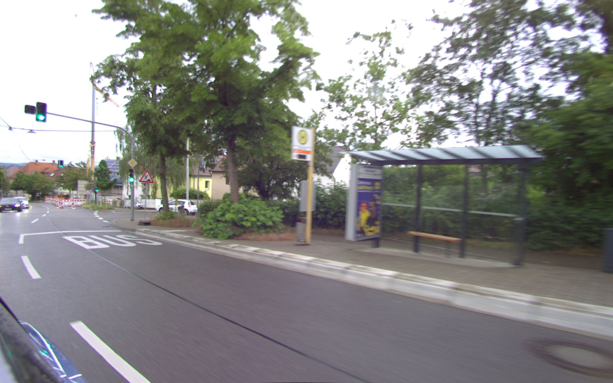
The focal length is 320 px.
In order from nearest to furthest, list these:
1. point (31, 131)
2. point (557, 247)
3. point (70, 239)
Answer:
point (557, 247), point (70, 239), point (31, 131)

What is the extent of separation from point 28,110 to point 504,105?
2142 centimetres

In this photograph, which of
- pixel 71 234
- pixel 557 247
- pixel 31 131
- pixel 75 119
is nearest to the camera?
pixel 557 247

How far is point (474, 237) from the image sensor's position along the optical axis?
1121 centimetres

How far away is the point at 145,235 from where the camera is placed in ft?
43.9

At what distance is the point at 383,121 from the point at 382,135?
2.39 m

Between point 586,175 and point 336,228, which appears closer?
point 586,175

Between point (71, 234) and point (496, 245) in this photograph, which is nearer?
point (496, 245)

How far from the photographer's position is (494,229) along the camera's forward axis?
1117 centimetres

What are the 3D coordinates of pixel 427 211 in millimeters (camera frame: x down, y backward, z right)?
(708, -10839, 4264)

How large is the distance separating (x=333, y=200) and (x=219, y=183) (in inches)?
1114

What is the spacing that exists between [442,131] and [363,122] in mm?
4901

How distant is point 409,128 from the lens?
16584mm

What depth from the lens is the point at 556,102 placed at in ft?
33.2

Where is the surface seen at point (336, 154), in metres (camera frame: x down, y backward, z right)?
(-1.91, -17.62, 1.93)

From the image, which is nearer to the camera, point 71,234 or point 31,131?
point 71,234

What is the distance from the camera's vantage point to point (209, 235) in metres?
11.0

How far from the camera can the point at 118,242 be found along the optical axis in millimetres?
10725

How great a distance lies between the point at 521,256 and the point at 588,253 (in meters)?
1.91

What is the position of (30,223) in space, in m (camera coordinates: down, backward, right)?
(1.82, -18.00, -15.31)

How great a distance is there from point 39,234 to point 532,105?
1861 centimetres

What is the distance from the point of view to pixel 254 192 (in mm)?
20026

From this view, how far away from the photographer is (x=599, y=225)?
798 cm
